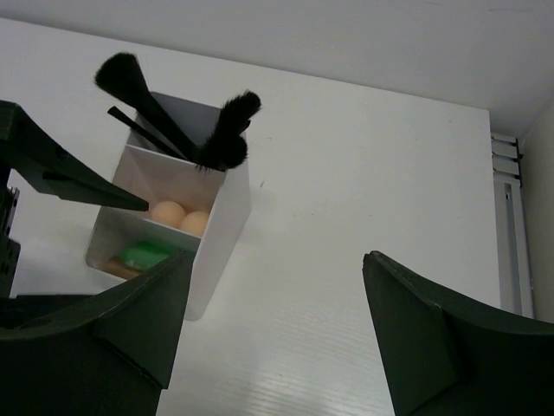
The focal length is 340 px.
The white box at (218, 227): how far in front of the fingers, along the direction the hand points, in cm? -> 9.9 cm
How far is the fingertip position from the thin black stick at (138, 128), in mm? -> 208 mm
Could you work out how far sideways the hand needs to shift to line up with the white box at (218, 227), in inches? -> 2.0 in to the left
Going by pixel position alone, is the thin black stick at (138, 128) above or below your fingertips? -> above
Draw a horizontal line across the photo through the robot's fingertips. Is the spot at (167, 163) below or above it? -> above
